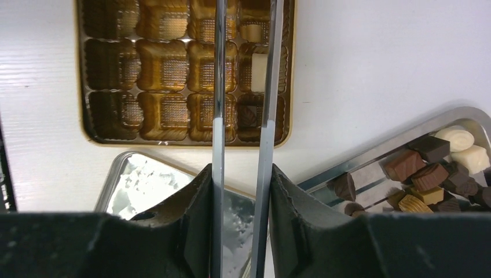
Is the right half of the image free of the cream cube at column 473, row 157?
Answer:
no
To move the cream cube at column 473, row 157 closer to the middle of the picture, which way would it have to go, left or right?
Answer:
left
